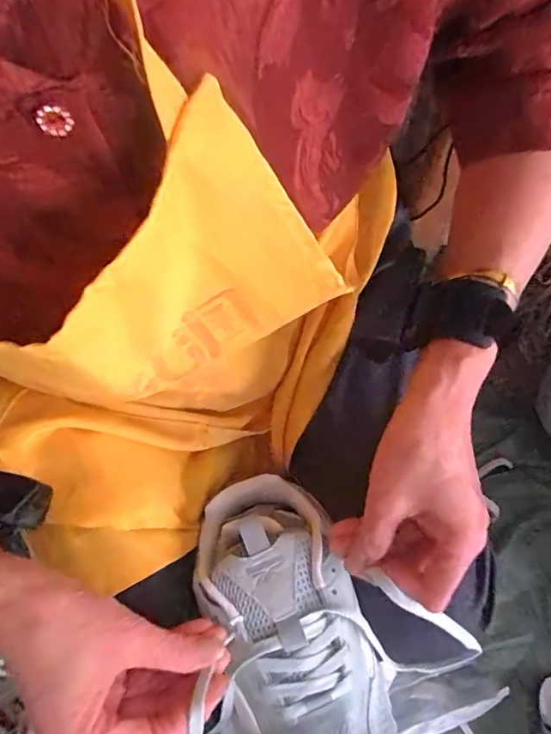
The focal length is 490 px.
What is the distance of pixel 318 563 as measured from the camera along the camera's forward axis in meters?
0.315

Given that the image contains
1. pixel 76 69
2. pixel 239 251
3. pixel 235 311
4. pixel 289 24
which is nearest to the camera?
pixel 76 69

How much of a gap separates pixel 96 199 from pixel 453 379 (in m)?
0.185

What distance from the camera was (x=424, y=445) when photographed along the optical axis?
0.252 m

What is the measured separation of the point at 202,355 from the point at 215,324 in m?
0.022

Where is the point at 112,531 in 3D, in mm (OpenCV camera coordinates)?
(-112, 116, 342)

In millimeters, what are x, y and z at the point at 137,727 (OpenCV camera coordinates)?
(-74, 194, 250)

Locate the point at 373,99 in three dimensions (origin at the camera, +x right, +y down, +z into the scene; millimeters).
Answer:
(45, -117, 234)

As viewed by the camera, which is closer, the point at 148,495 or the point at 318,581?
the point at 318,581

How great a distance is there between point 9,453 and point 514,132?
36.1 centimetres

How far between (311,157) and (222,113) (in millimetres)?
52

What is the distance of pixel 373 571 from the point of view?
0.937 feet

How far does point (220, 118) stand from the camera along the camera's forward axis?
0.682 feet

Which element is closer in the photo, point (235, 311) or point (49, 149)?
point (49, 149)

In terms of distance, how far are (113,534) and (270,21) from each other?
0.990 ft

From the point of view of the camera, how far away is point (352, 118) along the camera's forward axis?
0.788 ft

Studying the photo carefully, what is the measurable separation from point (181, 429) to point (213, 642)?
5.78 inches

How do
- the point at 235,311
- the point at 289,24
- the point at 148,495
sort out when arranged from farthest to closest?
the point at 148,495
the point at 235,311
the point at 289,24

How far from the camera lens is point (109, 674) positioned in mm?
252

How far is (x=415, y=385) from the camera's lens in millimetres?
268

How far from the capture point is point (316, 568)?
31.3 centimetres

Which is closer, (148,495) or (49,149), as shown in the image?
(49,149)

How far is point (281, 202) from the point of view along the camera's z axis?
239 millimetres
